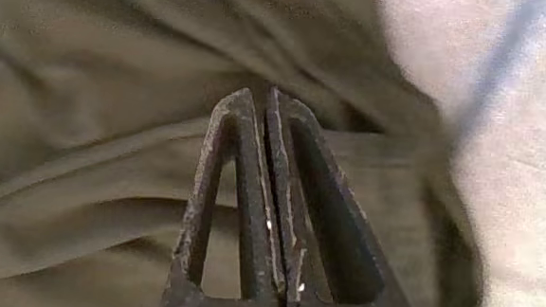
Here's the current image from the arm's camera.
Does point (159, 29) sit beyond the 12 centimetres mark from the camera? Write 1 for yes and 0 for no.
1
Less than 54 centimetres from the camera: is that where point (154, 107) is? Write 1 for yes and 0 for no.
1
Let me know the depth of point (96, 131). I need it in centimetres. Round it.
23 centimetres
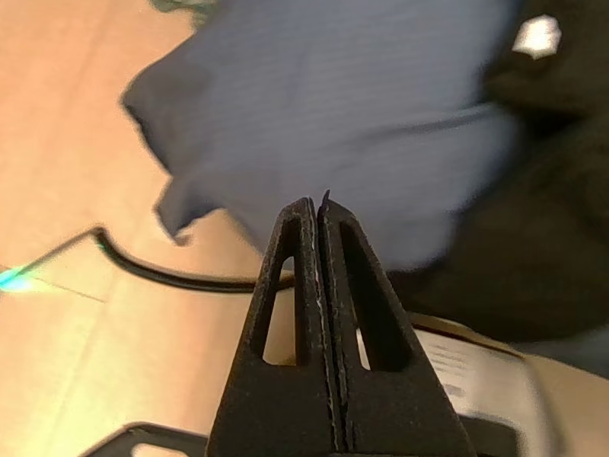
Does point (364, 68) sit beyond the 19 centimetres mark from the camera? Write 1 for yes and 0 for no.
1
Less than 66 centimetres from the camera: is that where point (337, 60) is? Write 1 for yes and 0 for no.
1
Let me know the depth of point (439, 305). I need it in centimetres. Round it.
51 centimetres
